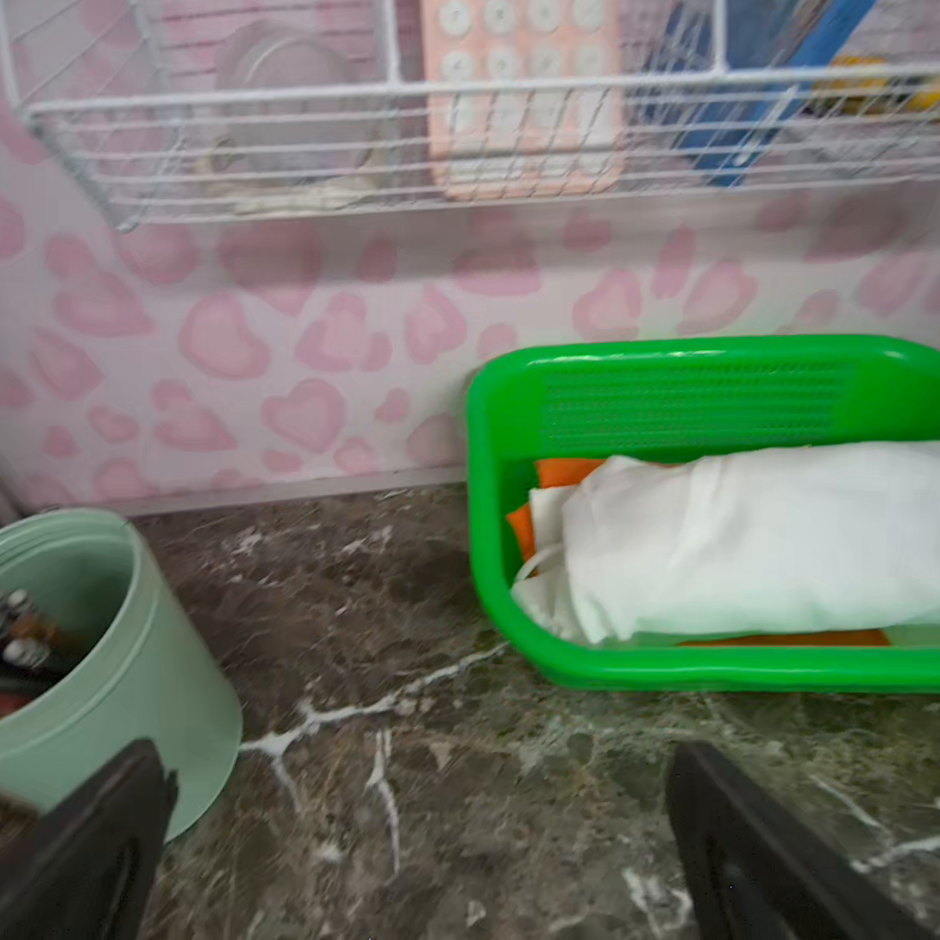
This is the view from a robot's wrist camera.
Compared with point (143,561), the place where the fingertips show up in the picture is lower.
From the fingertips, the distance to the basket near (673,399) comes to 0.41 metres.
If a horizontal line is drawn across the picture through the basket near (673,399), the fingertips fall below it.
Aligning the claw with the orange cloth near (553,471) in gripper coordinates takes 0.11 metres to the right and 0.12 metres down.
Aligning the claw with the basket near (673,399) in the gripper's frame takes 0.21 metres to the right and 0.06 metres down.
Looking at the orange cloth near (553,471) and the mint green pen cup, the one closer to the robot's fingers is the mint green pen cup.
